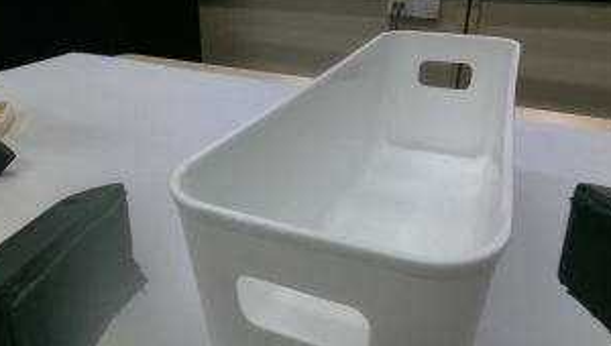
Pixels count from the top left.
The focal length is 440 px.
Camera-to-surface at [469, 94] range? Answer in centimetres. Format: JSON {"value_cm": 34.2}
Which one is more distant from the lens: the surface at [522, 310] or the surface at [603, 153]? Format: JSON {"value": "surface at [603, 153]"}
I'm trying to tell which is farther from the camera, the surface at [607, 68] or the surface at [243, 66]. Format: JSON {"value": "surface at [243, 66]"}
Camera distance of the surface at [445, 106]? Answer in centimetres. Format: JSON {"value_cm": 35.0}
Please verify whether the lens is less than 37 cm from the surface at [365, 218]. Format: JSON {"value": true}
